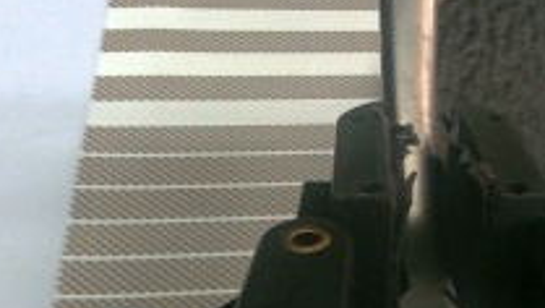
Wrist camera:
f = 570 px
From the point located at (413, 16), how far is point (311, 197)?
about 3.9 cm
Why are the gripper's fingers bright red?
The gripper's fingers are actually black, not bright red.
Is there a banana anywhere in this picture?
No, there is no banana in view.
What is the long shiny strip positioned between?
The shiny strip's lower part is between the gripper's two fingers.
